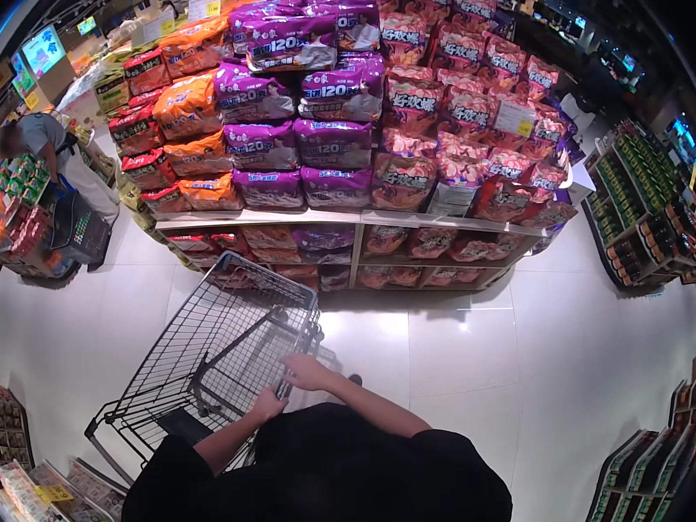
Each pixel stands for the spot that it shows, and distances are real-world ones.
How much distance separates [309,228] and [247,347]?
1.790 ft

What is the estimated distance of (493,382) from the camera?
1.375 meters

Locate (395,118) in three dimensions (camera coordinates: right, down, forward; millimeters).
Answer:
(146, -423, 710)

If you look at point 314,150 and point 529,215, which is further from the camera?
point 529,215

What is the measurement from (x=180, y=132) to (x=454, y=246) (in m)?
1.094

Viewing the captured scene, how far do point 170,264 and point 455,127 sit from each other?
196.2 centimetres

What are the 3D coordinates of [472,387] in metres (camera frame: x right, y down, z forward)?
(0.758, 0.752, 1.364)

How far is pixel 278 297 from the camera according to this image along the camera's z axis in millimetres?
1063

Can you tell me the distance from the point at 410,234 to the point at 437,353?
2.592 feet

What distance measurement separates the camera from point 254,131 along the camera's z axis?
2.082 ft

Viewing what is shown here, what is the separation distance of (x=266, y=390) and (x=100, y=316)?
4.684ft

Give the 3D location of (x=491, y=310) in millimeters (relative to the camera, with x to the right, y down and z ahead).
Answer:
(950, 317, 1573)

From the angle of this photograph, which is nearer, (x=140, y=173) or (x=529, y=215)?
(x=140, y=173)

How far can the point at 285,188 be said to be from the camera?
775 millimetres

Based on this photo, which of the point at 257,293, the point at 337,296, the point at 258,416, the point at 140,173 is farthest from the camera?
the point at 337,296

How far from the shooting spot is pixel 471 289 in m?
1.560

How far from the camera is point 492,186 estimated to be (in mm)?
723

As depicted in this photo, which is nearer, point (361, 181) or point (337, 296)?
point (361, 181)

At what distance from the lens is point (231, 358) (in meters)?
0.984

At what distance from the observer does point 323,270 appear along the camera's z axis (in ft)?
4.206

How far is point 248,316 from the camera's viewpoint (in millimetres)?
1050

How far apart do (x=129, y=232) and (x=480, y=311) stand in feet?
8.995

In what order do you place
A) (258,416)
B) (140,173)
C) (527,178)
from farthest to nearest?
1. (527,178)
2. (140,173)
3. (258,416)
